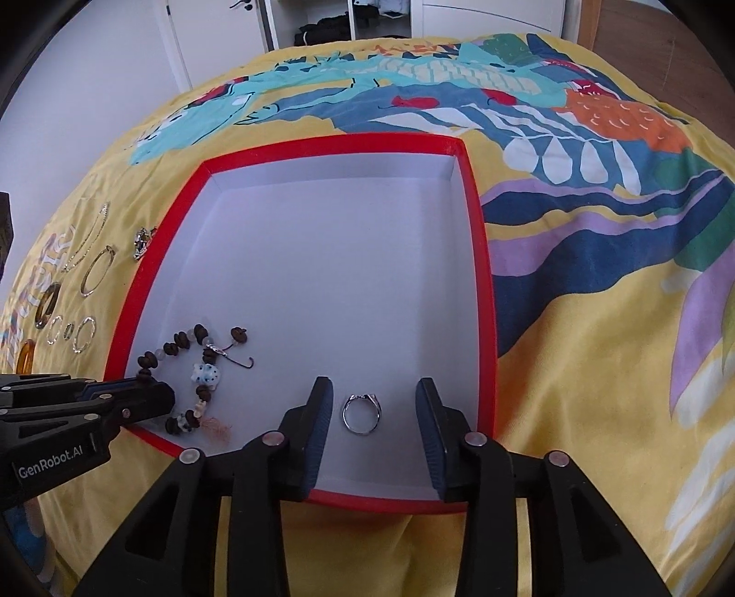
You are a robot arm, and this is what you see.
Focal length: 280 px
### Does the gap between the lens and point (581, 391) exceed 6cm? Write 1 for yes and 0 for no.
1

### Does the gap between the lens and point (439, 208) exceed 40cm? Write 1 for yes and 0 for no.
0

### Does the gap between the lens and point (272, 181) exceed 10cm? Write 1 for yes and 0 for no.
1

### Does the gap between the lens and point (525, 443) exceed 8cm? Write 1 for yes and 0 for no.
1

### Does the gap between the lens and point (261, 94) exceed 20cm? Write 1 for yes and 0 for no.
1

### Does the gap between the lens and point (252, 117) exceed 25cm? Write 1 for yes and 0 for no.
1

